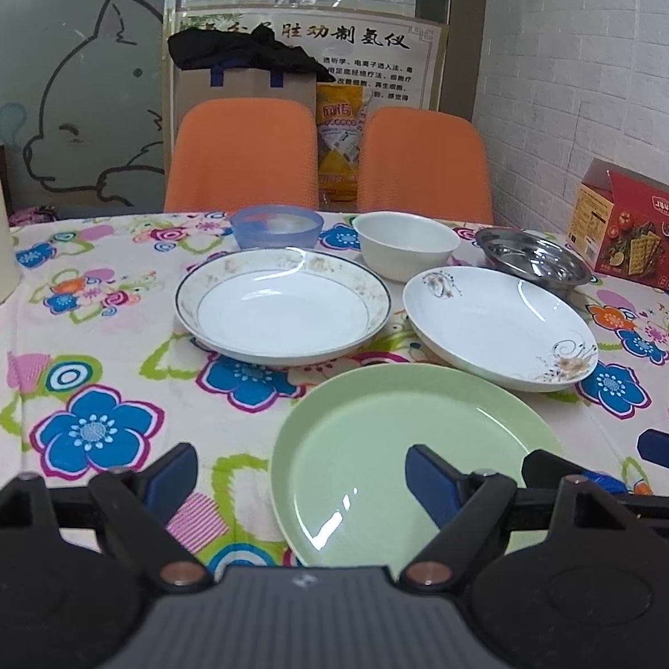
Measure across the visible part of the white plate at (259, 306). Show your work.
Physical size ≈ 16.4 cm
Edge pixels: (176, 310), (390, 303)
Apparent size = √((390 - 176)² + (310 - 303)²) = 214 px
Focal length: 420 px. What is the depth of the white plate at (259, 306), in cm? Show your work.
Distance = focal length · physical size / apparent size = 420 · 16.4 / 214 = 32.2 cm
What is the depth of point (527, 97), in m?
0.91
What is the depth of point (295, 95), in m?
1.06
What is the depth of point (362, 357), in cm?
31.1
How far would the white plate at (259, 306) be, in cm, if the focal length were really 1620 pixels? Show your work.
Distance = focal length · physical size / apparent size = 1620 · 16.4 / 214 = 124.1 cm
